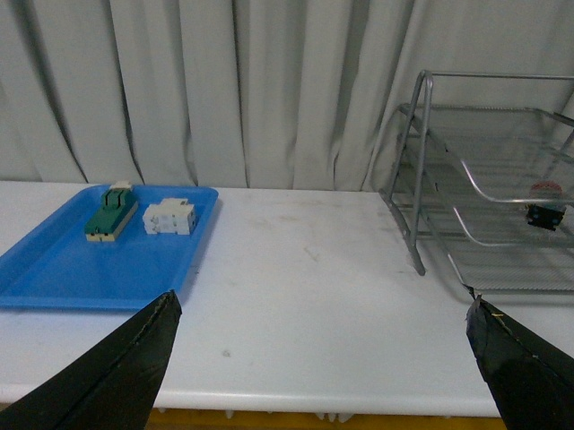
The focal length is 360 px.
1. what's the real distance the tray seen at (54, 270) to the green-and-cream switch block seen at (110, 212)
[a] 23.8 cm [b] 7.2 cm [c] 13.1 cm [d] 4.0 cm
[c] 13.1 cm
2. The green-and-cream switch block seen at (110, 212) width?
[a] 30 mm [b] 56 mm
[b] 56 mm
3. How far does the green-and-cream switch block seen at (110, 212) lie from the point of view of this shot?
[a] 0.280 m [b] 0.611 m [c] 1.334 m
[b] 0.611 m
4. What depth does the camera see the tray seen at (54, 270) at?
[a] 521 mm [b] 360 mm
[a] 521 mm
